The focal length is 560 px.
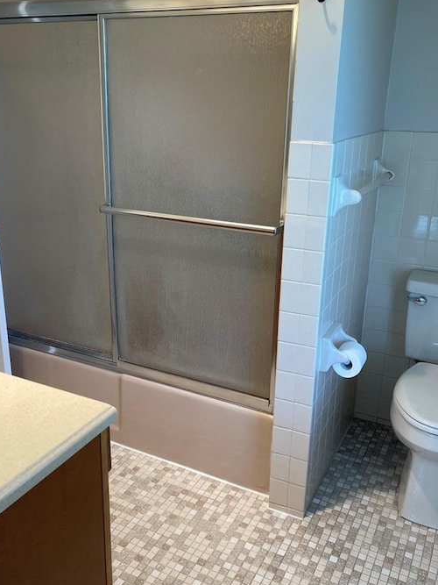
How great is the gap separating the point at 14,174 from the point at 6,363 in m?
0.76

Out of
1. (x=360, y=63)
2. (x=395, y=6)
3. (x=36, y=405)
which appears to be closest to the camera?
(x=36, y=405)

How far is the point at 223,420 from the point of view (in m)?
2.07

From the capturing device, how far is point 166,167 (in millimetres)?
1926

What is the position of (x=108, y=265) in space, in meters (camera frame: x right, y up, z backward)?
(-0.43, 0.10, -2.16)

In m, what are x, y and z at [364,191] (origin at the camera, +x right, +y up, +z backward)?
(0.49, 0.34, -1.88)

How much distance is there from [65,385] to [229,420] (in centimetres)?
80

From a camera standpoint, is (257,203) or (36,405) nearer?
(36,405)

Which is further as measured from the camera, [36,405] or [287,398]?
[287,398]

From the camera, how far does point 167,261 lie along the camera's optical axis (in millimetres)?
2032

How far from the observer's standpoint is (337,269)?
1.87 meters

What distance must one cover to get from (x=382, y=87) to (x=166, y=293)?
110 centimetres

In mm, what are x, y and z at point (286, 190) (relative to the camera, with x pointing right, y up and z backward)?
(204, 306, -1690)

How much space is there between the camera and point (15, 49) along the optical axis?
208 centimetres

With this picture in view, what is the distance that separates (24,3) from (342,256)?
56.7 inches

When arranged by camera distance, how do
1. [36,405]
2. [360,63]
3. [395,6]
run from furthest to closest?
[395,6], [360,63], [36,405]

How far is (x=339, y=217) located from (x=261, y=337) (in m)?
0.49

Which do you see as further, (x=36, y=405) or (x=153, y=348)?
(x=153, y=348)

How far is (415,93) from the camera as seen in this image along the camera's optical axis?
6.97ft

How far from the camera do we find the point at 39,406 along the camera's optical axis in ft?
3.32

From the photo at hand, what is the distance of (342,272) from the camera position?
1946 millimetres

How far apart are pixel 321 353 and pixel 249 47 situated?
0.98 meters

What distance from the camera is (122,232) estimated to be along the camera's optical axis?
2092mm
